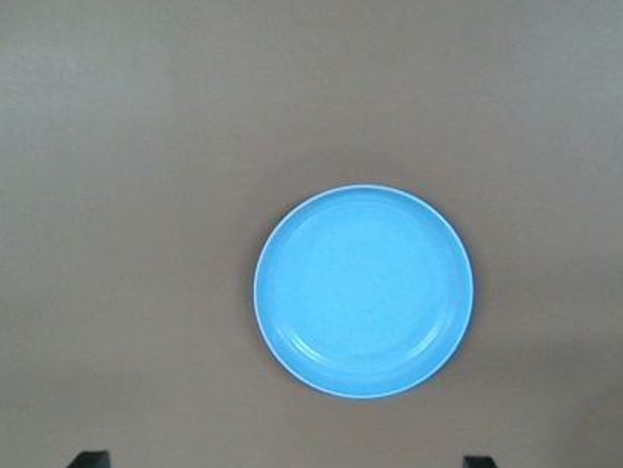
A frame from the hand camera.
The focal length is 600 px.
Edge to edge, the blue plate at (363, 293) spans 19.9 cm.
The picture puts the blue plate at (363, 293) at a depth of 55.7 cm.
